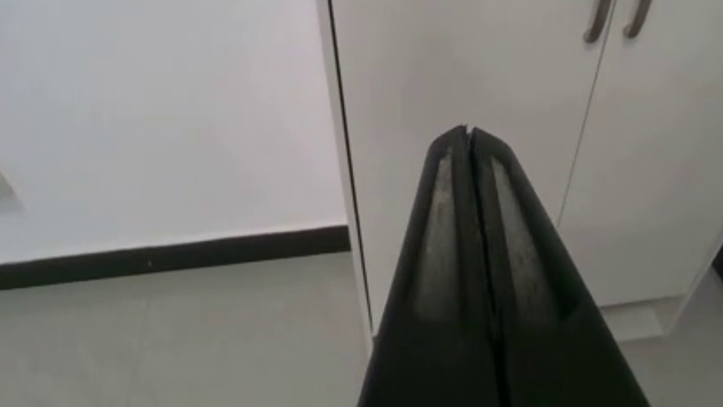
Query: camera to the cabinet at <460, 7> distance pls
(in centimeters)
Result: 39.6 centimeters.
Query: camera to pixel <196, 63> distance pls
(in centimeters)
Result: 70.6 centimeters.
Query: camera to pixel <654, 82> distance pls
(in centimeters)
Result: 46.6 centimeters.
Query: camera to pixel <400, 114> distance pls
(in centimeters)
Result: 46.3 centimeters.
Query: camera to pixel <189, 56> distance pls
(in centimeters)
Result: 69.8 centimeters.
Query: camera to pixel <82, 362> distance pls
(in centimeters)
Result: 89.5 centimeters.
